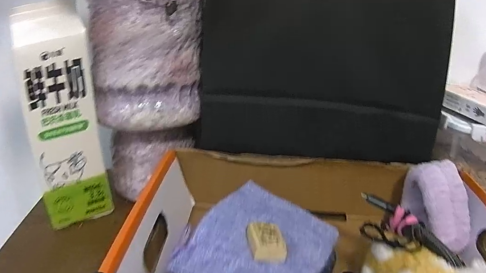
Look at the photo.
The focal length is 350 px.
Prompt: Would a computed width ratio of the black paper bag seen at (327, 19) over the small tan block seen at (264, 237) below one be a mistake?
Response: Yes.

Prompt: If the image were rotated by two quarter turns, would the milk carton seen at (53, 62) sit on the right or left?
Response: Right.

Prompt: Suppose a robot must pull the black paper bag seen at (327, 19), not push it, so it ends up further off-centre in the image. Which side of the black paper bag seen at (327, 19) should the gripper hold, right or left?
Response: Right.

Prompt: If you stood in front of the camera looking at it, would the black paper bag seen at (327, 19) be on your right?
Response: No.

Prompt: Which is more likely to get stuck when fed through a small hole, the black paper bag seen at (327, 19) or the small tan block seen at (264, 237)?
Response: The black paper bag.

